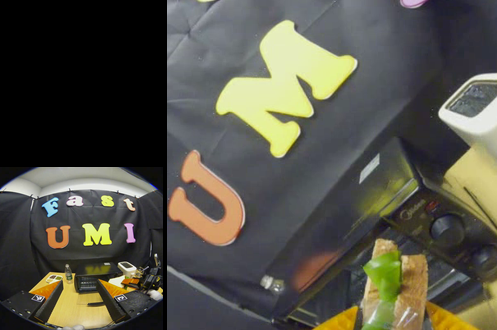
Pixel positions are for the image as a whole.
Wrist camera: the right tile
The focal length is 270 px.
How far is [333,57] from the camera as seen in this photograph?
0.632 m

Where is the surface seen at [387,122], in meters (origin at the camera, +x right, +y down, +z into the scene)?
(0.135, -0.122, 0.645)

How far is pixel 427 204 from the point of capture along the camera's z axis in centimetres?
24.2

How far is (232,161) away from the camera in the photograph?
0.776 meters

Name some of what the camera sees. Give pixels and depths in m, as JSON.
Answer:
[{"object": "sandwich", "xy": [393, 320], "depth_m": 0.098}]

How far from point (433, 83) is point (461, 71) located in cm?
8.6

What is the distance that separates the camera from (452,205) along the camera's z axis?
0.241 metres

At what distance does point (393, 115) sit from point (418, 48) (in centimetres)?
20.7

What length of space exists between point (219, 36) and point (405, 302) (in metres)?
0.867

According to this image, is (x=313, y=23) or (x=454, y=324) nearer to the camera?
(x=454, y=324)

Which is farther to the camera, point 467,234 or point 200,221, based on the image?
point 200,221

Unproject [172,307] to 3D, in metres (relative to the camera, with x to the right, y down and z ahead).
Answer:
(-0.617, 0.532, 0.691)

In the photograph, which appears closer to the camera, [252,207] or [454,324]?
[454,324]

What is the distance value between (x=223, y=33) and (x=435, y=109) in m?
0.674

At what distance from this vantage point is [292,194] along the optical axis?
2.489 ft

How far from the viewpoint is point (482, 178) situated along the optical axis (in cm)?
44.3

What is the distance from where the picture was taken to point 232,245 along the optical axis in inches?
33.70

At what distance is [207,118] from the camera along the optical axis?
0.758m
